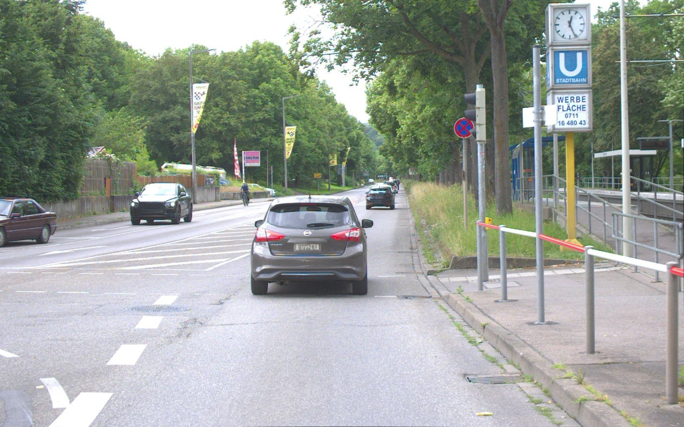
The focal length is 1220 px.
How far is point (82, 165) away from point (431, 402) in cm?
4729

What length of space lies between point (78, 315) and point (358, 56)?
22.5 m

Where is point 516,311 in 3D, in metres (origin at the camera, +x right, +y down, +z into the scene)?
(2.16, 1.24, 14.85)

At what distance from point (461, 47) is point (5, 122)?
16.5m

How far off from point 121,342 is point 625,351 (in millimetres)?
5132

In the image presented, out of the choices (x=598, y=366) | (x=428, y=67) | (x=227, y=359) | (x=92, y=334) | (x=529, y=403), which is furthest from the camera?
(x=428, y=67)

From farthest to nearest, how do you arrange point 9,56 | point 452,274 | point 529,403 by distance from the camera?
point 9,56 → point 452,274 → point 529,403

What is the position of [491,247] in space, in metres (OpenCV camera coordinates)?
(2.47, 0.62, 19.97)

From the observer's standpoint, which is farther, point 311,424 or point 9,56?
point 9,56

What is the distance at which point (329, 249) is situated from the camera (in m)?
17.4

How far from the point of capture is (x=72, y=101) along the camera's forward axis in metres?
49.0

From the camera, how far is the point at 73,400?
9.16 meters

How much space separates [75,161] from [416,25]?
75.6ft

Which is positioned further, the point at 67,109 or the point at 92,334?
the point at 67,109

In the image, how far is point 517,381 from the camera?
34.0 ft

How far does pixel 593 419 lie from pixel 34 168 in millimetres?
41281

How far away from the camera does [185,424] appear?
831 cm

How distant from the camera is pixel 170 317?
1558cm

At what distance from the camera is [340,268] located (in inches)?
682

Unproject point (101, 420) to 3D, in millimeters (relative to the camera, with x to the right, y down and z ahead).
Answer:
(-1611, 1423, 8263)

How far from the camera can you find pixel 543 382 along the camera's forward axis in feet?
32.9

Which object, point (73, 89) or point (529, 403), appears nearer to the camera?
point (529, 403)

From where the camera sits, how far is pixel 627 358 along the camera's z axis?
413 inches
